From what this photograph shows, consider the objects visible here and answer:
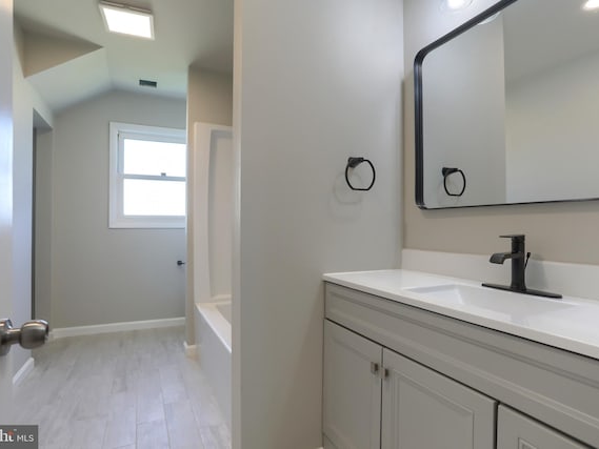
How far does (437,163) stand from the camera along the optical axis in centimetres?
162

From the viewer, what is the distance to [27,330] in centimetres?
61

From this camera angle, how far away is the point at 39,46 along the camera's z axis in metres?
2.45

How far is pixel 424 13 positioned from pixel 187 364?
299 centimetres

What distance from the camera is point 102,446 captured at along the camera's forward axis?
1.71m

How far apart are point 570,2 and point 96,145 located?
3.92 meters

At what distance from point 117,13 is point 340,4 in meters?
1.54

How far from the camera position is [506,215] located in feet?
4.32

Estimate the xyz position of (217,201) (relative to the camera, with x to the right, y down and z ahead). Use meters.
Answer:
(-0.78, -0.22, 3.08)

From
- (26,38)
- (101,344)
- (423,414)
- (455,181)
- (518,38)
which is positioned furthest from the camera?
(101,344)

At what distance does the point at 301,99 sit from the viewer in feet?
4.97

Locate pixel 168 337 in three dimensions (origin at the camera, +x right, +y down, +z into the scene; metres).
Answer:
(-1.38, 1.19, 3.44)

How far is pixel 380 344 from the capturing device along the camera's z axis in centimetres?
121

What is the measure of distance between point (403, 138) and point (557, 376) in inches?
52.3

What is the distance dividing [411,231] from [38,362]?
3188mm

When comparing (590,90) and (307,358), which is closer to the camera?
(590,90)

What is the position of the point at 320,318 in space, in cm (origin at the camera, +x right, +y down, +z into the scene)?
(10, 45, 155)

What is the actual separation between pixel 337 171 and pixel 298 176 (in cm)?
21

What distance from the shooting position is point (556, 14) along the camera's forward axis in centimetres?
118

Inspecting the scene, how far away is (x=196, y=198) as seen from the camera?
2954 mm

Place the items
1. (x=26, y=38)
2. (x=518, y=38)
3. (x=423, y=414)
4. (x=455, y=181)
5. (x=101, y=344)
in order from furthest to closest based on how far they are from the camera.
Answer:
(x=101, y=344)
(x=26, y=38)
(x=455, y=181)
(x=518, y=38)
(x=423, y=414)

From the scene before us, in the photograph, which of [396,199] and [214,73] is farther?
[214,73]

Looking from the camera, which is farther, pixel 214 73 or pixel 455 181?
pixel 214 73
